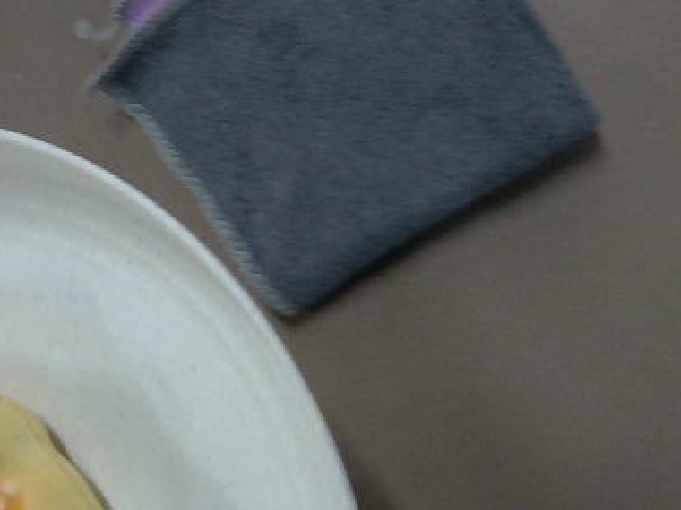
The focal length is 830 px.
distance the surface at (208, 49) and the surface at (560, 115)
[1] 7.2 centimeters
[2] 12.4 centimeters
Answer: [2] 12.4 centimeters
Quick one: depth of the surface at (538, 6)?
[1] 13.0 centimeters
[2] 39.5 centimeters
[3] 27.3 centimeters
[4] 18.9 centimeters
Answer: [3] 27.3 centimeters
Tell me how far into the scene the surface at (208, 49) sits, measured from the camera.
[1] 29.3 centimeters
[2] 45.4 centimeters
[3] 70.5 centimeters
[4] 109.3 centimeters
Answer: [1] 29.3 centimeters
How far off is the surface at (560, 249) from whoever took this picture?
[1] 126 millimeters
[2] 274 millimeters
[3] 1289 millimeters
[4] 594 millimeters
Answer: [2] 274 millimeters
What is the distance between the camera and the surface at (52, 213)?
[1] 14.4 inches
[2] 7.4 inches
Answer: [2] 7.4 inches
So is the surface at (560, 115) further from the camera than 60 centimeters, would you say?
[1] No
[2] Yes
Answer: [1] No
